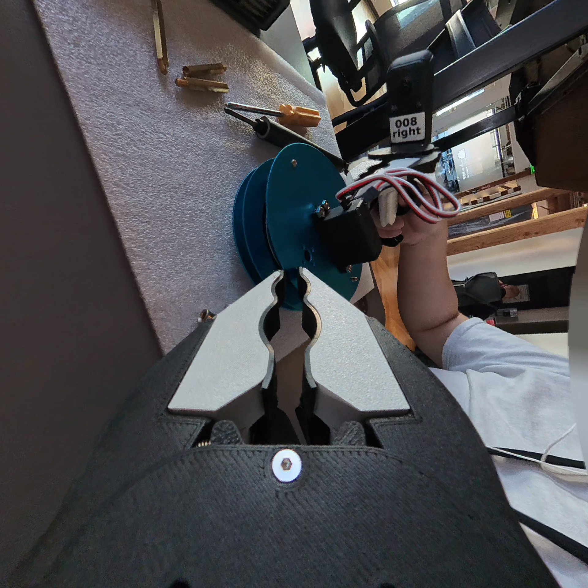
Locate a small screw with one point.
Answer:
(206, 315)

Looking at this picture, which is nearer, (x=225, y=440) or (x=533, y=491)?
(x=225, y=440)

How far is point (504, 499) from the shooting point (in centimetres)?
4.9

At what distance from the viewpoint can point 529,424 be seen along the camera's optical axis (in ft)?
0.804

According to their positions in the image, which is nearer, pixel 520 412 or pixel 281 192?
pixel 281 192

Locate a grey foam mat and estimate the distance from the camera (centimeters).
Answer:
[143, 159], 13.3 centimeters

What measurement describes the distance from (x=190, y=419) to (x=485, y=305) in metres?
4.244

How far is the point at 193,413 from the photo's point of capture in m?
0.064

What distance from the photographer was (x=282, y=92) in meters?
0.256

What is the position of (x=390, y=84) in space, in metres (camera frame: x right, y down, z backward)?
(0.105, -0.228, -0.268)

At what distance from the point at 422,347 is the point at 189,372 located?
1.562 feet

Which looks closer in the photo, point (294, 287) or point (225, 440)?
point (225, 440)

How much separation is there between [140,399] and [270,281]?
2.74 inches

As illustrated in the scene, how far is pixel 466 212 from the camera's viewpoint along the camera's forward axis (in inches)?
188.06

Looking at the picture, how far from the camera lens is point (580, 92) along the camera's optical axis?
687mm

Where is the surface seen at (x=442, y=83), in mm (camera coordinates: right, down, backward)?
(325, -463, -542)

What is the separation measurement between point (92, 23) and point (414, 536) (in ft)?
0.754

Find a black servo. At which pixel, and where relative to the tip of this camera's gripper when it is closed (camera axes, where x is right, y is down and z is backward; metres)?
(350, 232), offset (0.039, -0.028, -0.017)

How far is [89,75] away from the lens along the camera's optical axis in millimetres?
120

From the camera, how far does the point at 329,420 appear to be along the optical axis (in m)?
0.072
